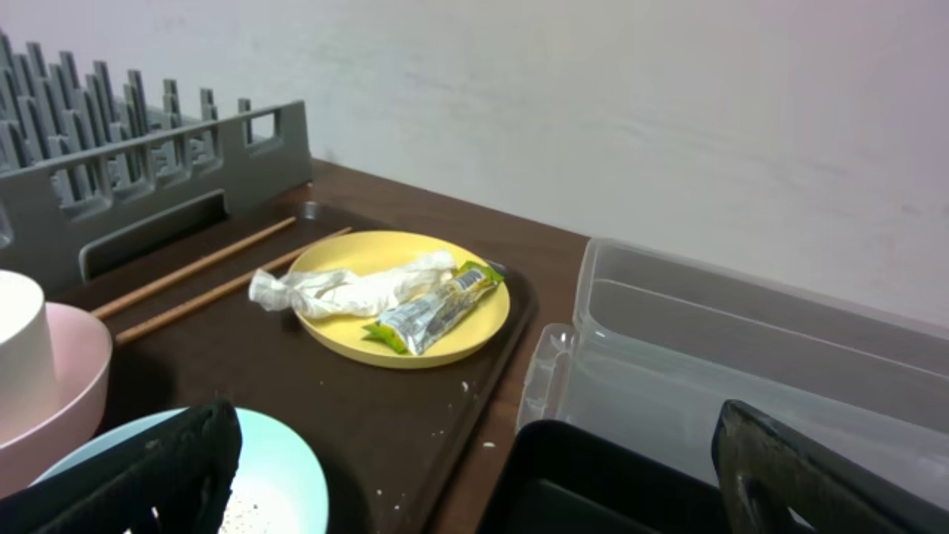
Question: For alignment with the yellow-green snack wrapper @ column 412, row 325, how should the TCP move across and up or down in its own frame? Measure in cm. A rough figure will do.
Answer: left 4 centimeters; down 12 centimeters

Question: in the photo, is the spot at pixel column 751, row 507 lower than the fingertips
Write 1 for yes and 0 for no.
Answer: 1

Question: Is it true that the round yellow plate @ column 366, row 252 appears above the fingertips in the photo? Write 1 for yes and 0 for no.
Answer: 1

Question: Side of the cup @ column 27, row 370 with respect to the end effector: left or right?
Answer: left

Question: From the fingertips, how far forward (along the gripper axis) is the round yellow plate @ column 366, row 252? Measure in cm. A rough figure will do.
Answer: 35 centimeters

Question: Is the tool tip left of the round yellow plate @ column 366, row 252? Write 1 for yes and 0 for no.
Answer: 0

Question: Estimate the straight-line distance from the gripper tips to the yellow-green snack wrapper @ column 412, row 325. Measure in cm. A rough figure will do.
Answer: 27 centimeters

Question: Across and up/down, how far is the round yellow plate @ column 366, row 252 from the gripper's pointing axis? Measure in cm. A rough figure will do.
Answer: left 10 centimeters; down 11 centimeters

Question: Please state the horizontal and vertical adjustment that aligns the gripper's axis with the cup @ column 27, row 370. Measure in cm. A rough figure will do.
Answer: left 20 centimeters; down 6 centimeters

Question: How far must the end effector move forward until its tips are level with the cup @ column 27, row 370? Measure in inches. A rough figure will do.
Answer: 4 inches

